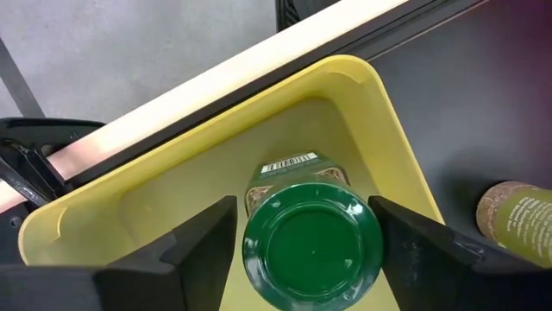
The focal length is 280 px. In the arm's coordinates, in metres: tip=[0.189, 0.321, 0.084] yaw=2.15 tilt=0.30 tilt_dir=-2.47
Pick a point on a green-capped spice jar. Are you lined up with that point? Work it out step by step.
Green-capped spice jar: at (313, 241)
Spot straight below the gripper: (304, 206)
Offset right in the picture ≈ 0.001 m
Offset up in the picture ≈ -0.004 m
Picture right, in the arm's axes = (cos(yaw), sin(yaw)) = (cos(2.15), sin(2.15)) = (-0.547, 0.837)
Picture up, in the arm's axes = (-sin(yaw), cos(yaw)) = (-0.837, -0.547)
Move = offset right · picture right + offset up · picture up = 0.001 · (-0.547, 0.837) + (-0.004) · (-0.837, -0.547) = (0.003, 0.003) m
New position = tip + move = (0.189, 0.321) + (0.003, 0.003) = (0.192, 0.324) m
Length of the move = √(0.003² + 0.003²) = 0.004 m
Lined up (within 0.02 m)? 0.004 < 0.02, so yes
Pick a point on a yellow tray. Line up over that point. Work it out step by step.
Yellow tray: at (324, 112)
Spot straight below the gripper: (304, 206)
Offset right in the picture ≈ 0.017 m
Offset up in the picture ≈ 0.045 m
Picture right, in the arm's axes = (cos(yaw), sin(yaw)) = (cos(2.15), sin(2.15)) = (-0.547, 0.837)
Picture up, in the arm's axes = (-sin(yaw), cos(yaw)) = (-0.837, -0.547)
Move = offset right · picture right + offset up · picture up = 0.017 · (-0.547, 0.837) + 0.045 · (-0.837, -0.547) = (-0.047, -0.010) m
New position = tip + move = (0.189, 0.321) + (-0.047, -0.010) = (0.142, 0.311) m
Length of the move = √((-0.047)² + (-0.010)²) = 0.048 m
Lined up already (within 0.02 m)? 0.048 ≥ 0.02, so no
